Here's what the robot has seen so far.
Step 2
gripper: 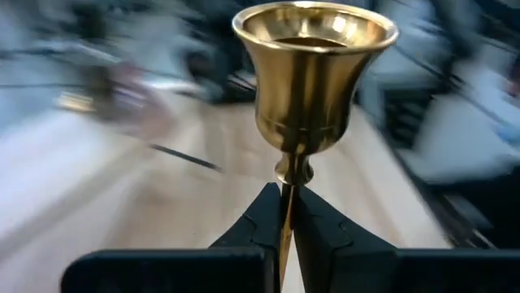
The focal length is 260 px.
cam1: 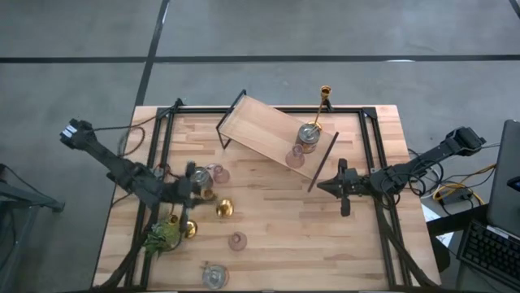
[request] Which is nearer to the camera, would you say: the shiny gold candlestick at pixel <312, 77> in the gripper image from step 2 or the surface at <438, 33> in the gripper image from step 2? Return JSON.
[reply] {"value": "shiny gold candlestick at pixel <312, 77> in the gripper image from step 2"}
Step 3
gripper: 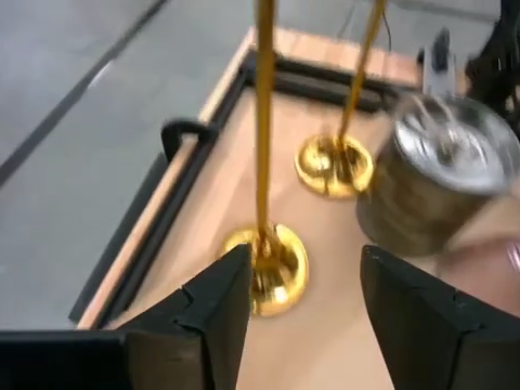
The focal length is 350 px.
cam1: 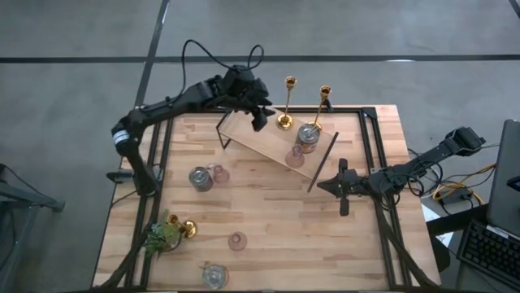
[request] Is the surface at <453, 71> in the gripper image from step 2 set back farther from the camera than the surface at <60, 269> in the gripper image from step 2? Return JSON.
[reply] {"value": true}
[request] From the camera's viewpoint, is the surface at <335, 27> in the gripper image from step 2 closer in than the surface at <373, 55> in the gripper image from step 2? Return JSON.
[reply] {"value": false}
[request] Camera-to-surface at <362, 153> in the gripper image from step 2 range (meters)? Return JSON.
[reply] {"value_m": 0.547}
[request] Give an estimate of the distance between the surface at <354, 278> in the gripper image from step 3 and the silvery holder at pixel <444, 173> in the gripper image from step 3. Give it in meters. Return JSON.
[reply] {"value_m": 0.099}
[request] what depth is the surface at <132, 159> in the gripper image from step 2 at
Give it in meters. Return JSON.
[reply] {"value_m": 0.545}
